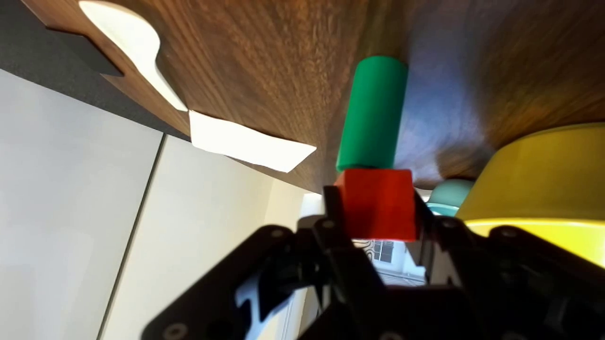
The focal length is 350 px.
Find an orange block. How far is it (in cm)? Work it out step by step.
Pixel: (378, 204)
Endpoints: (342, 205), (415, 205)
Apparent size = 415 − 342 = 73 px
Physical size ≈ 3.0 cm
Distance = focal length × physical size ÷ apparent size = 350 × 3.0 ÷ 73 = 14.4 cm
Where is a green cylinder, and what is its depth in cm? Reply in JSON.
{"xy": [373, 113], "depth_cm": 17.4}
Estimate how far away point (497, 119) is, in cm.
22.1
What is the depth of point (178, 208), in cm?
150.5
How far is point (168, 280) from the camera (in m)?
1.47
